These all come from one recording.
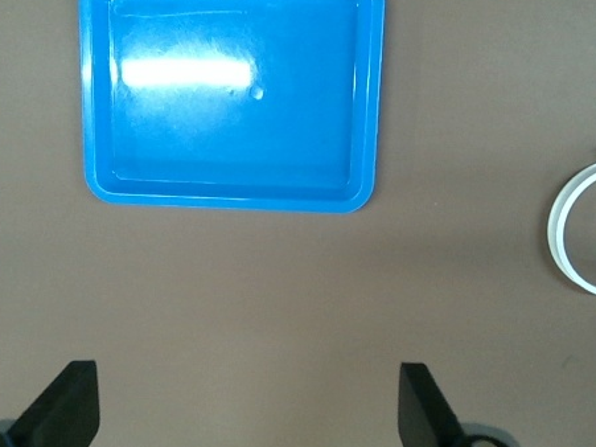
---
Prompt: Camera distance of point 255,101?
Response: ~0.584 metres

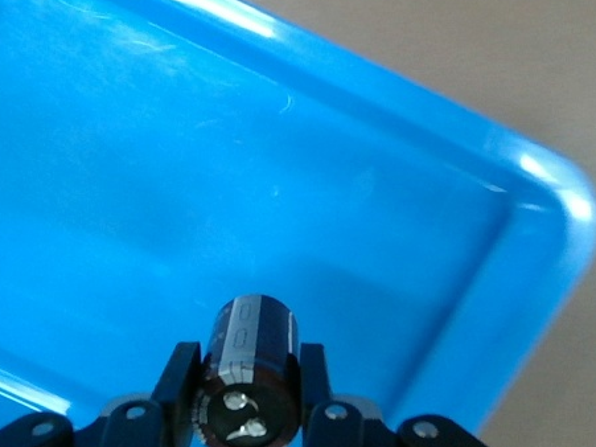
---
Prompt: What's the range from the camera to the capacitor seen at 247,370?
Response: ~0.132 metres

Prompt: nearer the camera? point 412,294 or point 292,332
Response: point 292,332

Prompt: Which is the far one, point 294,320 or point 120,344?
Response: point 120,344

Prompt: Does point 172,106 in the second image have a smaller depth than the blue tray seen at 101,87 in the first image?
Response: yes

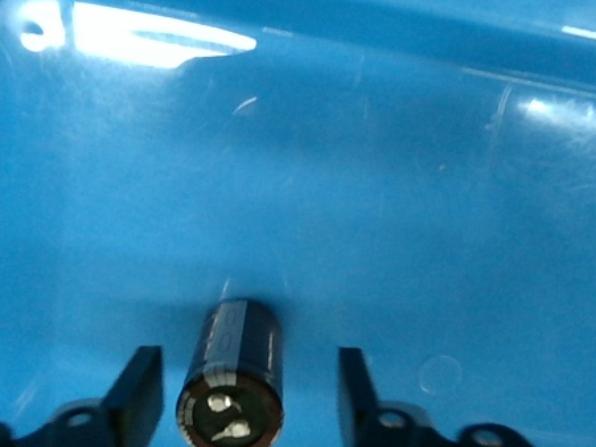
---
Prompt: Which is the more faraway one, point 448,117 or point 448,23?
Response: point 448,117

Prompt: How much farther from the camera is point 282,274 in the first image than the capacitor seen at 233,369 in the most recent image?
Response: 0.489 metres

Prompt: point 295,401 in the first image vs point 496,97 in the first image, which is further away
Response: point 295,401 in the first image

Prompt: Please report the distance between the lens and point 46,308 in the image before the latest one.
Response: ~0.262 metres

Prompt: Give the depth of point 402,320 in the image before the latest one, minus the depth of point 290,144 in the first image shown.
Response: -0.334 metres

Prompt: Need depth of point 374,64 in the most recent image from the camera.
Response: ~0.160 metres

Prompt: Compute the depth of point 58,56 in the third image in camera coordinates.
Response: ~0.155 metres

